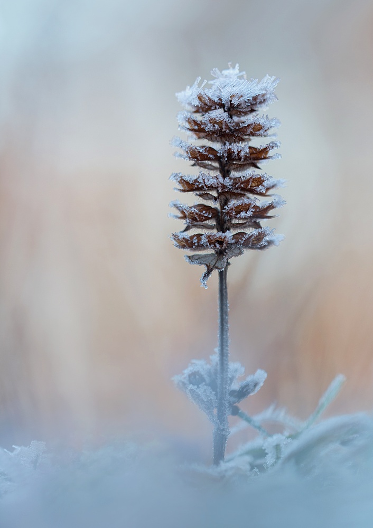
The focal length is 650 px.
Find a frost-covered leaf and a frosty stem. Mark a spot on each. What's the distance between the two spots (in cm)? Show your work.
Frost-covered leaf: at (248, 387), depth ≈ 9.4 cm
Frosty stem: at (223, 374), depth ≈ 9.4 cm
Offset in the image plane ≈ 0.4 cm
Depth offset = 9.4 - 9.4 = 0.0 cm
Total distance = sqrt(offset in the image plane^2 + depth offset^2) = sqrt(0.4^2 + 0.0^2) = 0.4 cm
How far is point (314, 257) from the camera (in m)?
0.120
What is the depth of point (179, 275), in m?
0.121
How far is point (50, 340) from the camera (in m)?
0.120
